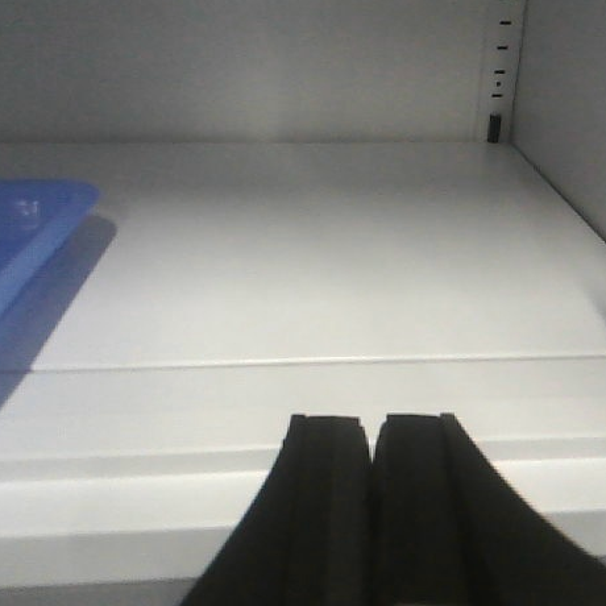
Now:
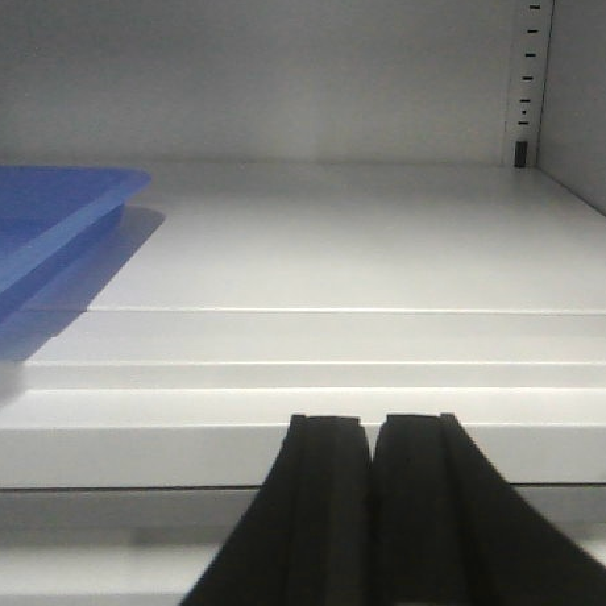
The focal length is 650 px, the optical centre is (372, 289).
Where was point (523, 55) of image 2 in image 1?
[498, 23]
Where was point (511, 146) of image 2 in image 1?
[485, 121]
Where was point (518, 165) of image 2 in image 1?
[491, 140]
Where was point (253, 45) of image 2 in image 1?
[206, 9]
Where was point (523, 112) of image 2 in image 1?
[497, 84]
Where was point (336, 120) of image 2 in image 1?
[299, 91]
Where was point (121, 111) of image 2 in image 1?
[65, 82]
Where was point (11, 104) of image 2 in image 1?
out of view
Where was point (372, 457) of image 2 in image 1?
on the gripper
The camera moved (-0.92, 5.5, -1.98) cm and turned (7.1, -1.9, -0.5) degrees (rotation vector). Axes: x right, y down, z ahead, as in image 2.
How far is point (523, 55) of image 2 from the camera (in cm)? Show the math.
Same point in image 1: (498, 23)
Lens distortion: small
Without the rotation = (498, 23) rotated by (-7.1, 1.9, 0.5) degrees = (517, 113)
Parallax in y = 113 − 55 = 58 px
Pixels from centre = 113 − 289 = -176 px
Depth = (focal length × move down − pixels from centre × move ahead) / parallax = (650 × 5.5 − (-176) × (-1.98)) / 58 = (3575 − 348.48) / 58 = 3226.52 / 58 = 55.6 cm
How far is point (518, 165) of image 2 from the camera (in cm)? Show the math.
Same point in image 1: (491, 140)
Lens distortion: small
Without the rotation = (491, 140) rotated by (-7.1, 1.9, 0.5) degrees = (512, 223)
Parallax in y = 223 − 165 = 58 px
Pixels from centre = 223 − 289 = -66 px
Depth = (focal length × move down − pixels from centre × move ahead) / parallax = (650 × 5.5 − (-66) × (-1.98)) / 58 = (3575 − 130.68) / 58 = 3444.32 / 58 = 59.4 cm
